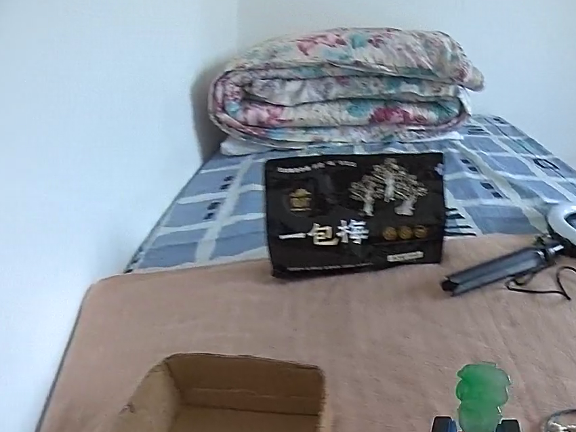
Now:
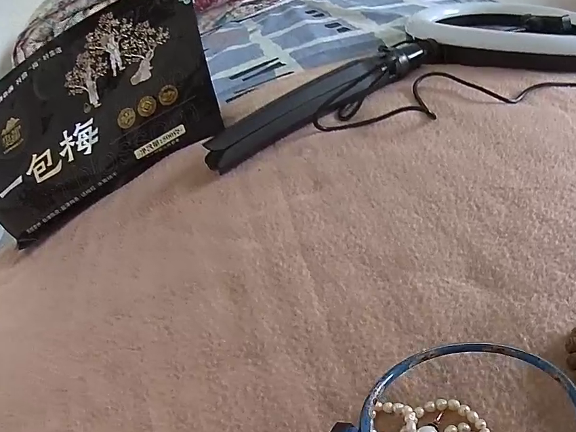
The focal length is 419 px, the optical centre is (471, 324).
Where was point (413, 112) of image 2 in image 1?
[558, 294]
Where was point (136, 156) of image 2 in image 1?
[388, 259]
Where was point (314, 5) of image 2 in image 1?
[467, 155]
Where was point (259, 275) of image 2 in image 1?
[490, 360]
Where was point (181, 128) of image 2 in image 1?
[420, 254]
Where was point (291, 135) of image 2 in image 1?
[491, 285]
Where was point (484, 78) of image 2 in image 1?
out of view
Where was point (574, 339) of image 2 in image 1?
out of view
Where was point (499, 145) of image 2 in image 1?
out of view
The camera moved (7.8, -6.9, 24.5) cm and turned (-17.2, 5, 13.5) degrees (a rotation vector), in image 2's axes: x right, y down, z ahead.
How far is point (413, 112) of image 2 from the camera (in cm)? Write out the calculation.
Same point in image 1: (558, 294)
Lens distortion: too large to triangulate
Depth by eye ≈ 27.8 cm
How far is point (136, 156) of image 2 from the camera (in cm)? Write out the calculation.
Same point in image 1: (388, 259)
Lens distortion: too large to triangulate
Depth by eye ≈ 23.2 cm
